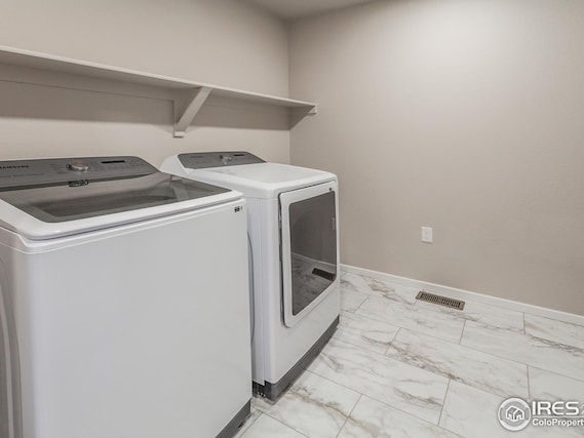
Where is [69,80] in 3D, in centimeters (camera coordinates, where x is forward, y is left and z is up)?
(157, 101, 63)

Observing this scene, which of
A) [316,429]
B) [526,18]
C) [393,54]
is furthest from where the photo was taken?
[393,54]

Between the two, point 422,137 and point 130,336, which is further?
point 422,137

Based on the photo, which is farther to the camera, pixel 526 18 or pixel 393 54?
pixel 393 54

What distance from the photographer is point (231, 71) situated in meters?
2.44

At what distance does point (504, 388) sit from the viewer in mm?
1621

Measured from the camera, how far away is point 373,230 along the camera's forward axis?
112 inches

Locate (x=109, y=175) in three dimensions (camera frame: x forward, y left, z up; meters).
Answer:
(1.44, 0.76, 0.18)

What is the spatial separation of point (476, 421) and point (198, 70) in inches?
94.0

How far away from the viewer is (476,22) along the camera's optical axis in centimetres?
218

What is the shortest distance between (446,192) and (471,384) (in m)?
1.30

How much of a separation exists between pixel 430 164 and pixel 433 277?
33.7 inches

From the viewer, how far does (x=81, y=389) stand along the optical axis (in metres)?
0.85

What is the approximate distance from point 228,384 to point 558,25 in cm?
257

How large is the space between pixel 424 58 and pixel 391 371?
2060 millimetres

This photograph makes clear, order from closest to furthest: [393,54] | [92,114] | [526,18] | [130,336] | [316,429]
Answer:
[130,336]
[316,429]
[92,114]
[526,18]
[393,54]

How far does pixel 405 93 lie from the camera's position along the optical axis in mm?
2505

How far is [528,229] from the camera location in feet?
7.24

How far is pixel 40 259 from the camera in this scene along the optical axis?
763 mm

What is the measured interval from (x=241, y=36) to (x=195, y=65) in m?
0.55

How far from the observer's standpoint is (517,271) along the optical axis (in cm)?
228

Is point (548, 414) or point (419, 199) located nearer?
point (548, 414)

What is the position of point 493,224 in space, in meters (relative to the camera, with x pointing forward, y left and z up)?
(2.32, -1.37, -0.04)
